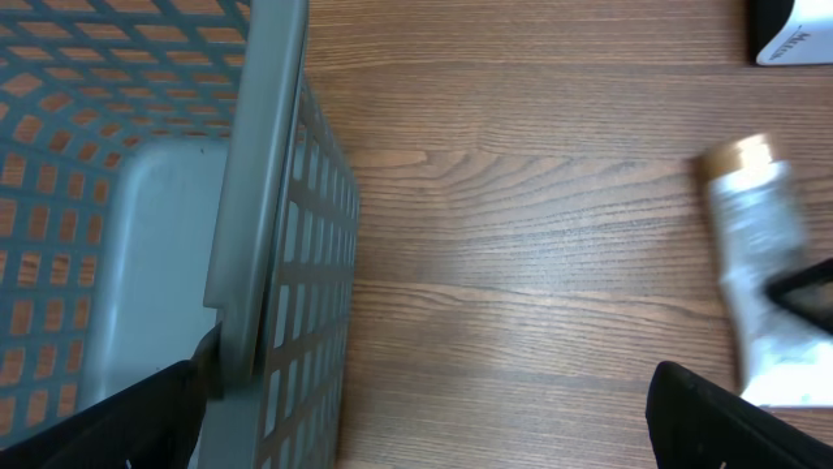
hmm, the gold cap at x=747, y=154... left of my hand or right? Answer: right
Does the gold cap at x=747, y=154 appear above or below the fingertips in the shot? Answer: above
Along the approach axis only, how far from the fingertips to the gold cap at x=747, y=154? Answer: approximately 26.8 cm
